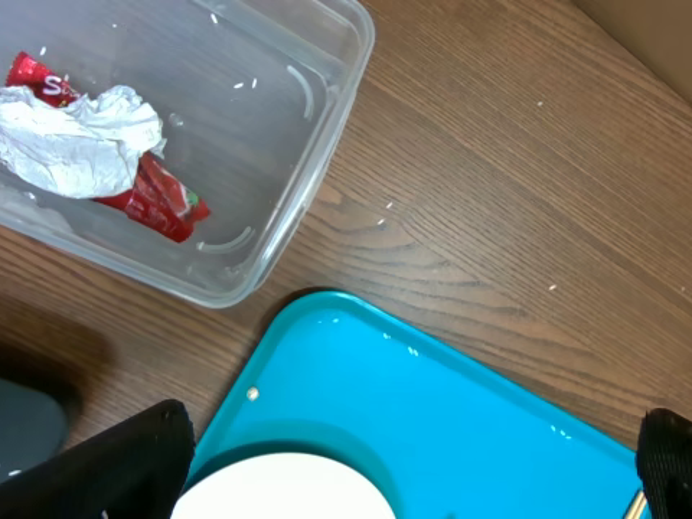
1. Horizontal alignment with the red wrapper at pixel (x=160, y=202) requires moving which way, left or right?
Left
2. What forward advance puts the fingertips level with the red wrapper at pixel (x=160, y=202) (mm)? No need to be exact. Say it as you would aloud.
Two hundred twelve millimetres
